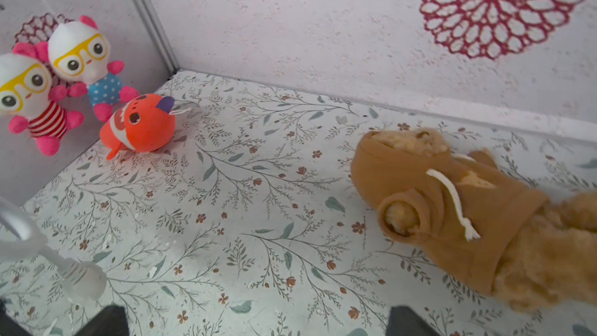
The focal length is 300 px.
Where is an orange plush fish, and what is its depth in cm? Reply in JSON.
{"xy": [140, 126], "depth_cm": 55.0}
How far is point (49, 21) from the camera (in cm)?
63.3
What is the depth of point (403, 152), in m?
0.329
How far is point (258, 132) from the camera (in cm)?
57.4
